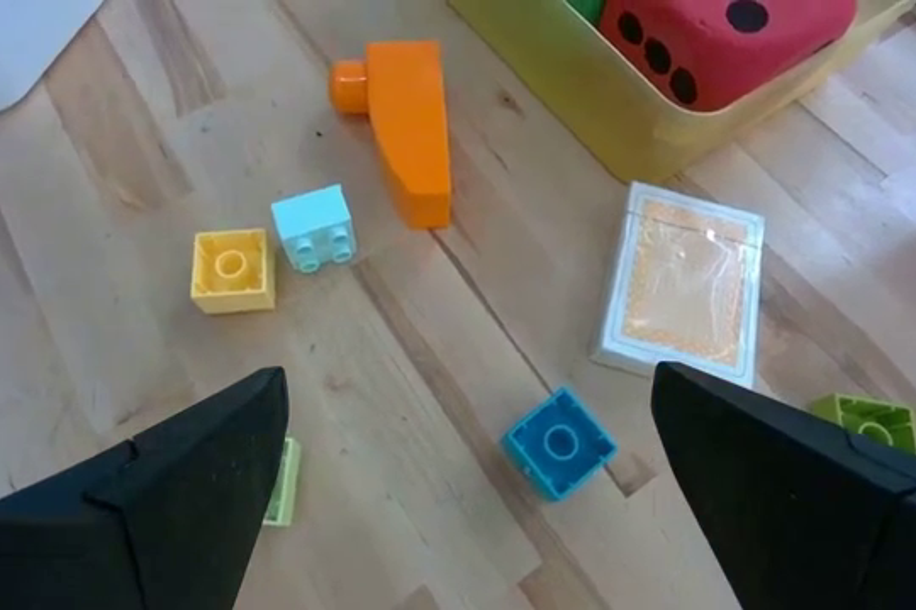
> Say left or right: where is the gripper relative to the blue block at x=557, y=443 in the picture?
left
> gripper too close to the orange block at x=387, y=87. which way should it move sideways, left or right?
right
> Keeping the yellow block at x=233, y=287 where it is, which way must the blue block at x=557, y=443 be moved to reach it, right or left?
left
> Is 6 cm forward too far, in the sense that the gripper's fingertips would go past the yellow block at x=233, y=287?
no
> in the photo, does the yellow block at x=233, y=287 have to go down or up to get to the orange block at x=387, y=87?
up
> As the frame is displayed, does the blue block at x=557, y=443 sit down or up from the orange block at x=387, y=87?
down
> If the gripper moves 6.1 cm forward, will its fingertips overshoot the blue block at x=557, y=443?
no
